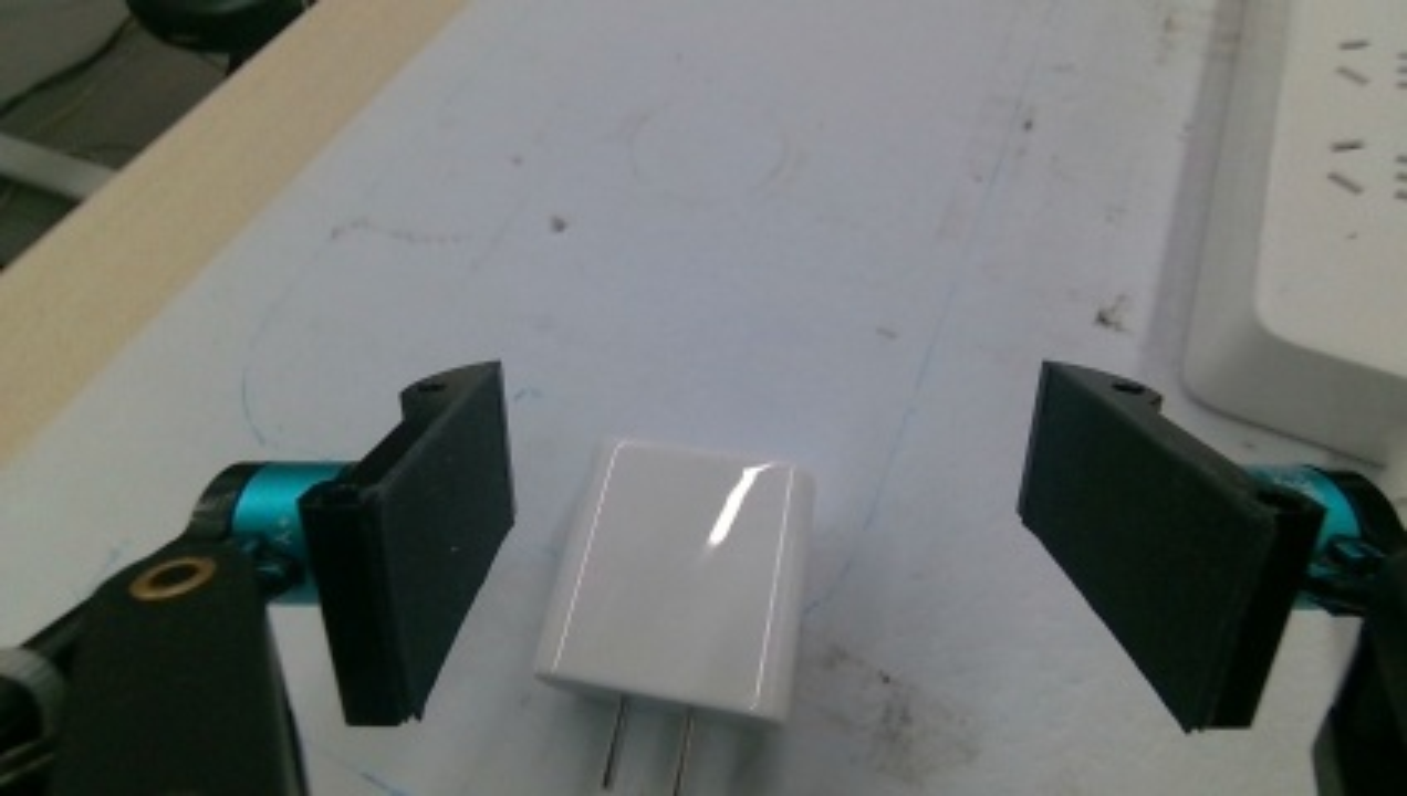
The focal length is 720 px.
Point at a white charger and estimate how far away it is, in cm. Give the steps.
Location: (671, 628)
Edges: (551, 603), (794, 639)
Span in the image = sqrt((794 - 551)^2 + (639 - 603)^2) = 246 px
Real span: about 4.6 cm
Depth = focal length * real span / span in the image = 720 * 4.6 / 246 = 13.5 cm
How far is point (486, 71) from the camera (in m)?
0.255
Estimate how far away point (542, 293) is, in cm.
20.4
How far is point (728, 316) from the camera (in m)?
0.197
